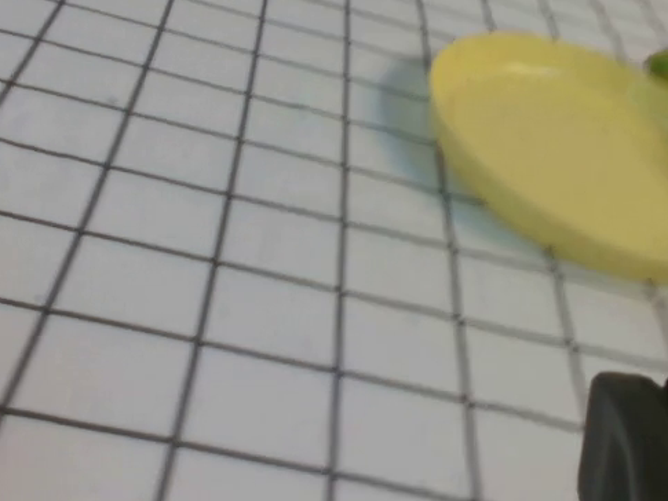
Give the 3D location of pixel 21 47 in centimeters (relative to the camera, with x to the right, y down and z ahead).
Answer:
(-13.8, -9.0, 37.4)

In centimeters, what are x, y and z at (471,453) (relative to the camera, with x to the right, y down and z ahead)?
(4.5, 6.7, 27.5)

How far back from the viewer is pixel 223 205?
0.331 meters

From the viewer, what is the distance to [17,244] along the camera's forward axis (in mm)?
283

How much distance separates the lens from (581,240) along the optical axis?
367 mm

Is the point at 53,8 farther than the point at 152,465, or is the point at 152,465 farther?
the point at 53,8

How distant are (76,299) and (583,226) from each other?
9.36 inches

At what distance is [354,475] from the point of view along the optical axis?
0.834ft

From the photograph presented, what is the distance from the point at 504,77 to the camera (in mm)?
476

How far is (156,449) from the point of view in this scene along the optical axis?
0.239 m

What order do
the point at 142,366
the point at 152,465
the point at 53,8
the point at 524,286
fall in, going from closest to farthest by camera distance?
the point at 152,465 < the point at 142,366 < the point at 524,286 < the point at 53,8

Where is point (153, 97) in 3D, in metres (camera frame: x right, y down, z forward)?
(-0.080, -0.068, 0.374)

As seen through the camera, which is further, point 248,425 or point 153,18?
point 153,18

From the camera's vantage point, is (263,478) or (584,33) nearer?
(263,478)

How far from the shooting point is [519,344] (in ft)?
1.060

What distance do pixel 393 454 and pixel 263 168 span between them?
0.476 ft

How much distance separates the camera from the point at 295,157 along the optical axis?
0.371m

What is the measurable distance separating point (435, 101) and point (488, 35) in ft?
0.301

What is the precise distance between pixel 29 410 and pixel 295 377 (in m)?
0.083

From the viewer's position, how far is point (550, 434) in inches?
11.50

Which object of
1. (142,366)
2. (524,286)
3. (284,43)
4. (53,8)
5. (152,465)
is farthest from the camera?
(284,43)

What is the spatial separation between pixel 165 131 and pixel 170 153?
1.5 cm

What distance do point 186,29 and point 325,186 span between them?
0.423 feet
